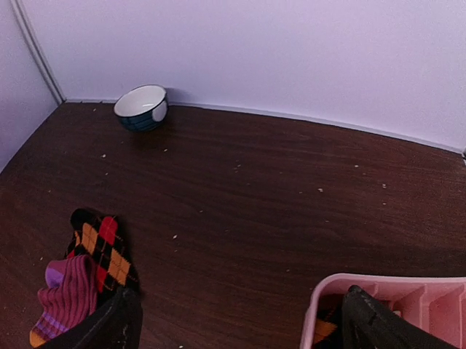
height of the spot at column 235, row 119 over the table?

Approx. 0.000 m

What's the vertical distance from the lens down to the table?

Approx. 0.305 m

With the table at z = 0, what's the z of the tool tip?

Approx. 0.200 m

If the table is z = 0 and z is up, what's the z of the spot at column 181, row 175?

Approx. 0.000 m

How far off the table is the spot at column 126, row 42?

Approx. 0.152 m

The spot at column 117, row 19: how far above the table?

Approx. 0.213 m

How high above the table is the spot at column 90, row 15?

Approx. 0.239 m

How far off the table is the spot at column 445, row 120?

Approx. 0.057 m

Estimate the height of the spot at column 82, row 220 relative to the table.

Approx. 0.017 m

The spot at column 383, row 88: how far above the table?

Approx. 0.091 m

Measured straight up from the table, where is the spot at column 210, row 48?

Approx. 0.128 m

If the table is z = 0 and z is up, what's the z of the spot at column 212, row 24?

Approx. 0.177 m

